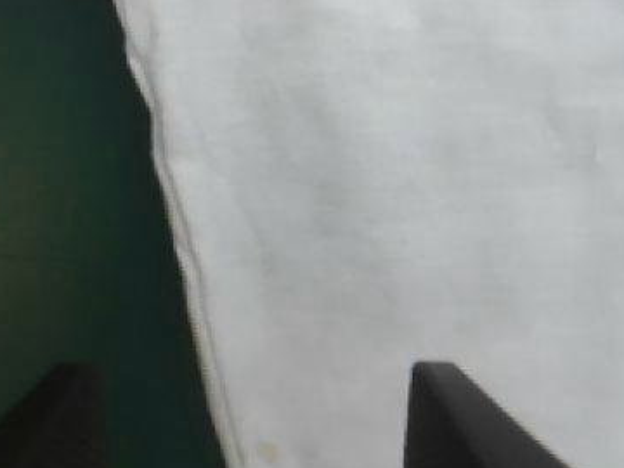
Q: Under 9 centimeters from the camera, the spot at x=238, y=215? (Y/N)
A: N
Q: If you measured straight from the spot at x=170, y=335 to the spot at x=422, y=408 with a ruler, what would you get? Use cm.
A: 7.7
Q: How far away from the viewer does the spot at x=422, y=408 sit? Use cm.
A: 11.1
